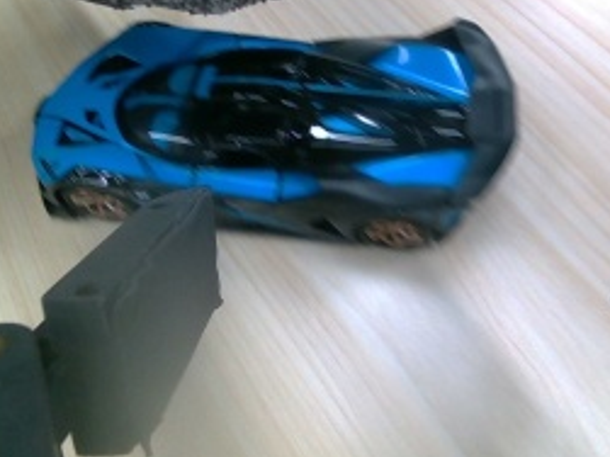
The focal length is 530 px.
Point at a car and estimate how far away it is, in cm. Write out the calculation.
Position in the image: (341, 137)
Edge pixels: (35, 136), (513, 133)
Size in pixels = √((513 - 35)² + (136 - 133)²) = 478 px
Real size ≈ 14.2 cm
Depth = focal length × real size / size in pixels = 530 × 14.2 / 478 = 15.7 cm
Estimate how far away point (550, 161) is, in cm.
17.9
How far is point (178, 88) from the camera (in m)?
0.163
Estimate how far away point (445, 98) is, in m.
0.156
